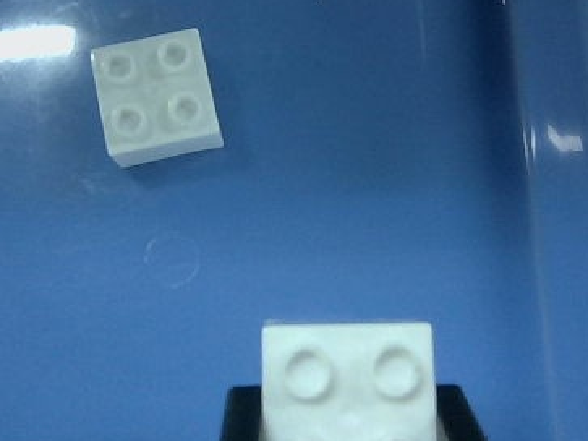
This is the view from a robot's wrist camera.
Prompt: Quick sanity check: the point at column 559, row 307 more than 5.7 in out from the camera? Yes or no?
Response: Yes.

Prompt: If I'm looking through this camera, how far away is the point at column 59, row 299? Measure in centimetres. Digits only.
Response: 22.6

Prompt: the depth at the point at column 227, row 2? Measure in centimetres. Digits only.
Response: 23.7

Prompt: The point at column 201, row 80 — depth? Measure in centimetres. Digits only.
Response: 21.5

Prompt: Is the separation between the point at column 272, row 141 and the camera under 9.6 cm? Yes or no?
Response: No.

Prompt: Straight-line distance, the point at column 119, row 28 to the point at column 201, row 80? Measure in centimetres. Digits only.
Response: 4.2

